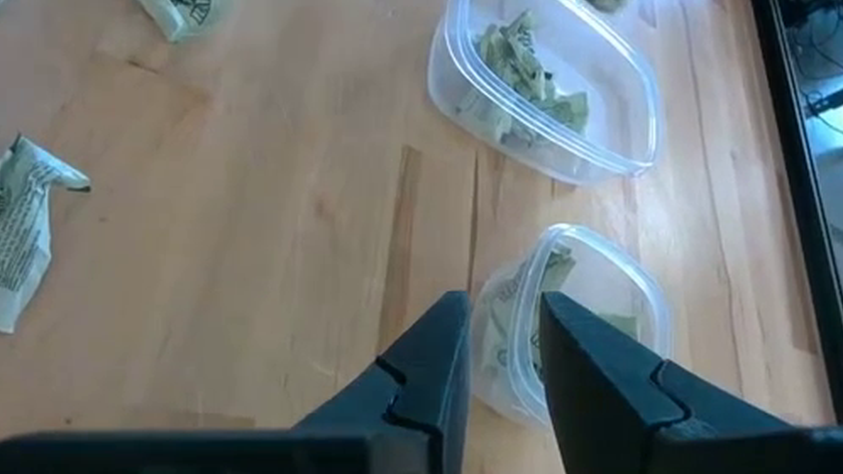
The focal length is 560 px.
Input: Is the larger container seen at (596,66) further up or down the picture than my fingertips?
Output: up
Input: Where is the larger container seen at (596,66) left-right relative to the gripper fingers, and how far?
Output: right by 7.4 cm
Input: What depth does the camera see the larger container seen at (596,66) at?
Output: 36.1 cm
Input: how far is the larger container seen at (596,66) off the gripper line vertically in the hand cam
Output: up by 2.7 cm
